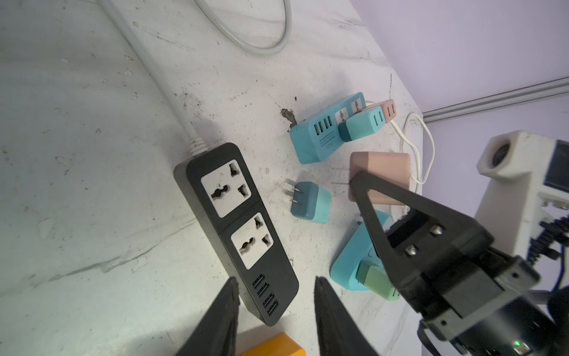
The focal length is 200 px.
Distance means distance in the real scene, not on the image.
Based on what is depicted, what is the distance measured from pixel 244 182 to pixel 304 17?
25.4 cm

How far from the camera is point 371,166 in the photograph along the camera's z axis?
0.553 feet

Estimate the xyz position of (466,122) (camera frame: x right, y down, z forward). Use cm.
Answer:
(60.2, -15.8, 64.1)

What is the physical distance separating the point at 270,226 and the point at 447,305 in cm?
13.3

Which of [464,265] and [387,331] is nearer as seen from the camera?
[464,265]

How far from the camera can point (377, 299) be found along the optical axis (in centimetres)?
39.0

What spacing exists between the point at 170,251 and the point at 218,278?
0.051 metres

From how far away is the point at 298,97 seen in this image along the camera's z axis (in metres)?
0.270

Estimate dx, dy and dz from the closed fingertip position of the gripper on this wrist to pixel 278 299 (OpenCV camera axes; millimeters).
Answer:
(0, 60, 96)

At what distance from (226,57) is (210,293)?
0.211 metres

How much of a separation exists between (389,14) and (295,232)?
18.50 inches

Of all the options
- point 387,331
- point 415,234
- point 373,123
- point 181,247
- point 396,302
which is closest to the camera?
point 415,234

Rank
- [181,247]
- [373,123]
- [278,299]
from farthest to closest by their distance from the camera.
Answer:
[373,123]
[278,299]
[181,247]

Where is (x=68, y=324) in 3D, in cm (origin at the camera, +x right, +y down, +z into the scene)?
(-13.0, 8.5, 12.2)

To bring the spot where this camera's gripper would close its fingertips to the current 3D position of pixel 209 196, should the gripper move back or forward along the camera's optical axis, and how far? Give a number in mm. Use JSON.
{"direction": "forward", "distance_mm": 58}

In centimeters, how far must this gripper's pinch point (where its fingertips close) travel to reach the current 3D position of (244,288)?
9.4

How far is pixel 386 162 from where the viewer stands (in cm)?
16.6

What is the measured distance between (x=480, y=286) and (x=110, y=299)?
0.760 feet

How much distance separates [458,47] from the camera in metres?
0.468

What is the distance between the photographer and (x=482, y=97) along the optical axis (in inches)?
23.80

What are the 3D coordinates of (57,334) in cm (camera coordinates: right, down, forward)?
(-13.3, 8.9, 11.9)

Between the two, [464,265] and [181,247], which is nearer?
[464,265]

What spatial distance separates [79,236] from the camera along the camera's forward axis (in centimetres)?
12.7

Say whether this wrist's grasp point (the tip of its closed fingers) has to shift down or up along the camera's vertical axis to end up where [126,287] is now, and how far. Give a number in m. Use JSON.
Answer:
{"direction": "down", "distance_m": 0.023}

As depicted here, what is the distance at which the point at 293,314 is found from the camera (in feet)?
0.797

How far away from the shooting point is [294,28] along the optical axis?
0.272 meters

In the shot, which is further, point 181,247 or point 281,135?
point 281,135
